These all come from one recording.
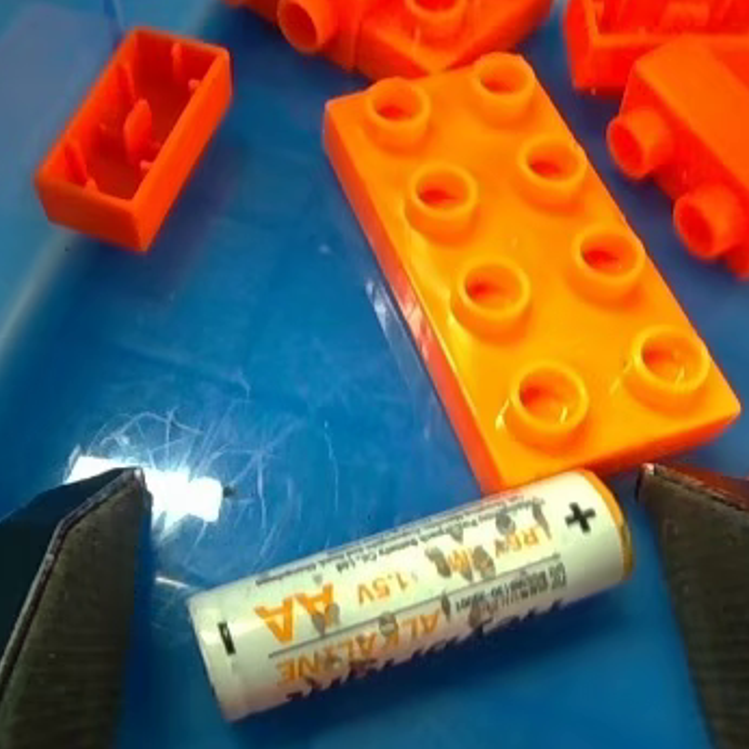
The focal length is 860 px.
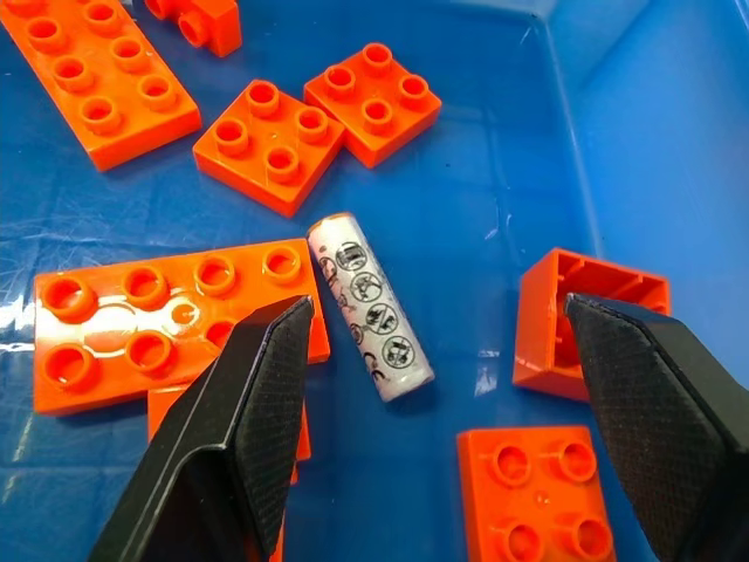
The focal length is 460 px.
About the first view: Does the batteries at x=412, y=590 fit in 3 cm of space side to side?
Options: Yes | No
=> Yes
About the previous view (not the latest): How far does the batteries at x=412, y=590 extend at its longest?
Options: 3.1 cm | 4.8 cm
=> 4.8 cm
